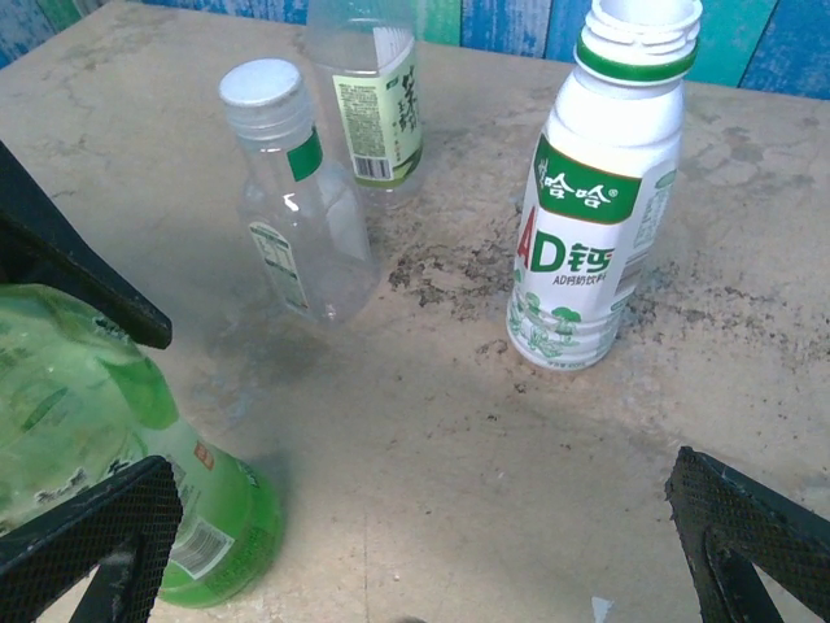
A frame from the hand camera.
Which horizontal direction in the frame leads the green bottle @ (91,441) to the white bottle @ (597,195)?
right
To reach the white bottle @ (597,195) in this image, which way should the green bottle @ (91,441) go vertically?
up
To end up at the white bottle @ (597,195), does the green bottle @ (91,441) have to move farther from the camera or closer to it?
farther
